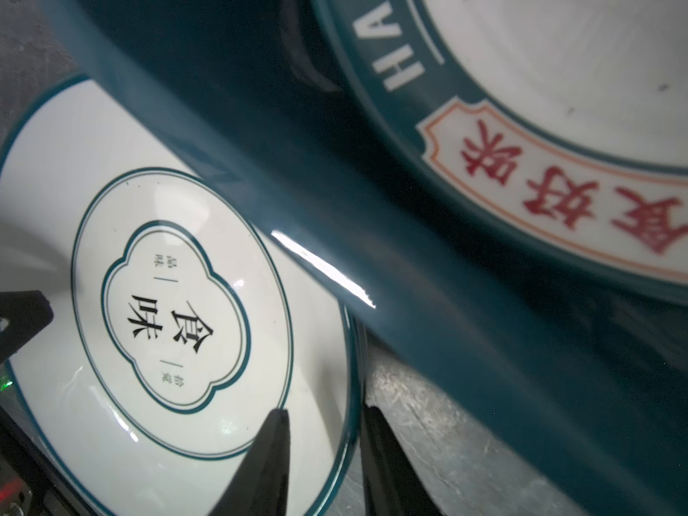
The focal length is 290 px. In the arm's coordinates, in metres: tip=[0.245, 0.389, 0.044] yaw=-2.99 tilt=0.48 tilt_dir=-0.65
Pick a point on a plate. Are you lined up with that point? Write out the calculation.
Plate: pixel (195, 334)
Spot straight below the gripper: (332, 394)
Offset right in the image ≈ -0.064 m
Offset up in the image ≈ 0.014 m
Image right, in the arm's axes = (cos(yaw), sin(yaw)) = (cos(-2.99), sin(-2.99)) = (-0.989, -0.151)
Image up, in the arm's axes = (-sin(yaw), cos(yaw)) = (0.151, -0.989)
Move = offset right * image right + offset up * image up = -0.064 * (-0.989, -0.151) + 0.014 * (0.151, -0.989) = (0.065, -0.004) m
Goal = tip + move = (0.245, 0.389) + (0.065, -0.004) = (0.310, 0.385) m
Distance to move = sqrt(0.065^2 + (-0.004)^2) = 0.065 m
Lined up (within 0.02 m)? 0.065 >= 0.02, so no
